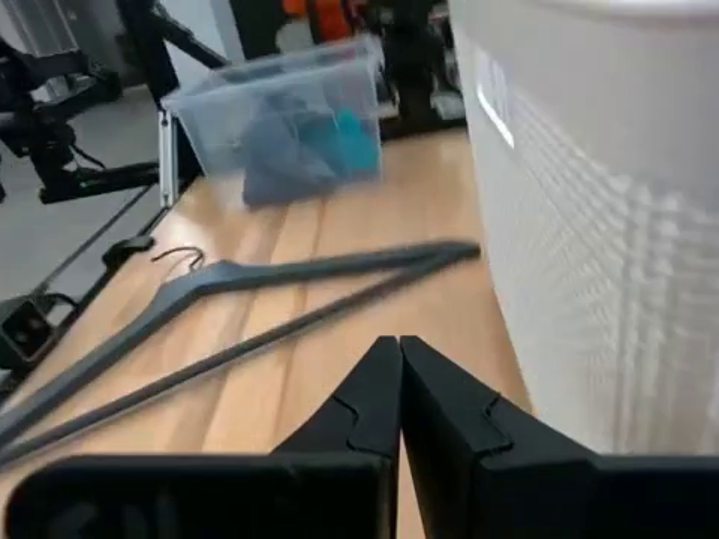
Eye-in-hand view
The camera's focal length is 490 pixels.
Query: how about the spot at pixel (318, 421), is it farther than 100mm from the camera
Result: no
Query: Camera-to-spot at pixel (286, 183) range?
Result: ~596mm
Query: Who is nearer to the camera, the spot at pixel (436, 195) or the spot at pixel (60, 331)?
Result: the spot at pixel (60, 331)
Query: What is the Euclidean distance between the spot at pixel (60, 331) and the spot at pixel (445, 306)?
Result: ~352mm
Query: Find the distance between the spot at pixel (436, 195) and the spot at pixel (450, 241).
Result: ~113mm
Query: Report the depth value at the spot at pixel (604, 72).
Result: ~80mm
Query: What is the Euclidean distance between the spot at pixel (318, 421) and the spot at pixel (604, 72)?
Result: ~72mm
